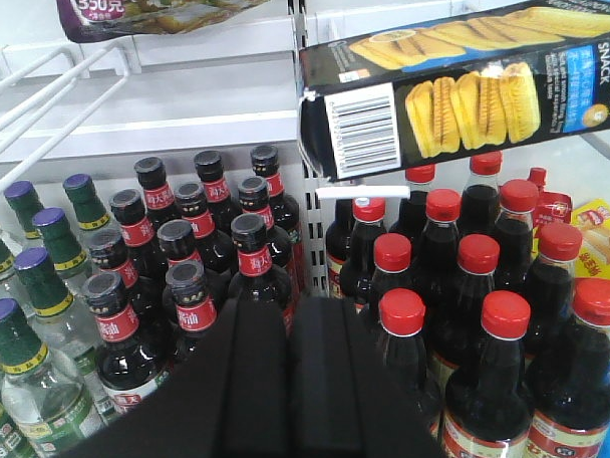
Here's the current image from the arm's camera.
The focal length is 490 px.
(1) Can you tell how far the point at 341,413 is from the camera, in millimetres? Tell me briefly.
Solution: The scene depth at the point at 341,413 is 75 millimetres.
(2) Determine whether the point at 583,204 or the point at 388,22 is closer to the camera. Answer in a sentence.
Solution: Comparing the point at 583,204 and the point at 388,22, the smaller distance from the camera belongs to the point at 388,22.
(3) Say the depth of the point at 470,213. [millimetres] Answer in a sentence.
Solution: The camera sees the point at 470,213 at a depth of 537 millimetres.
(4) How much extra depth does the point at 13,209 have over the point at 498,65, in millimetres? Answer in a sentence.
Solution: Along the optical axis, the point at 13,209 is offset behind the point at 498,65 by 413 millimetres.
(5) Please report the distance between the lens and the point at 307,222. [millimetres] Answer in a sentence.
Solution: In this image, the depth of the point at 307,222 is roughly 665 millimetres.
